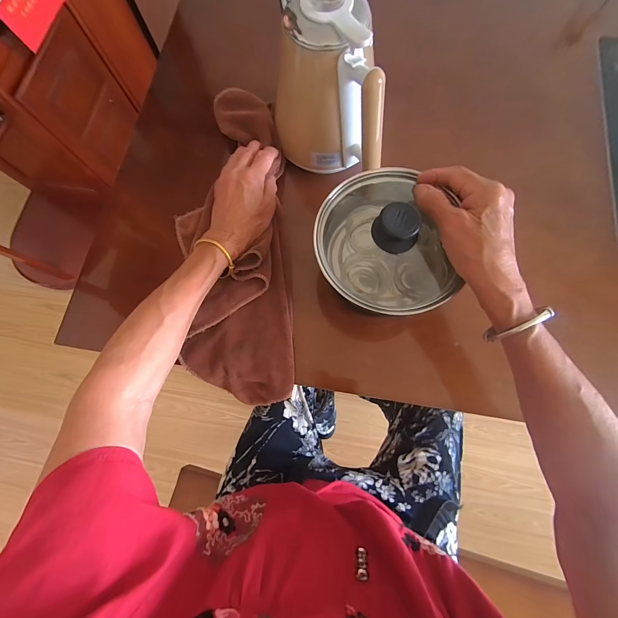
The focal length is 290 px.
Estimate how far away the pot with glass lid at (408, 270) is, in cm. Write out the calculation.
Edges: (357, 174), (415, 314)
Physical size ≈ 16.4 cm
Size in pixels = sqrt((415 - 357)^2 + (314 - 174)^2) = 152 px
Distance from the camera = focal length * physical size / size in pixels = 290 * 16.4 / 152 = 31.3 cm
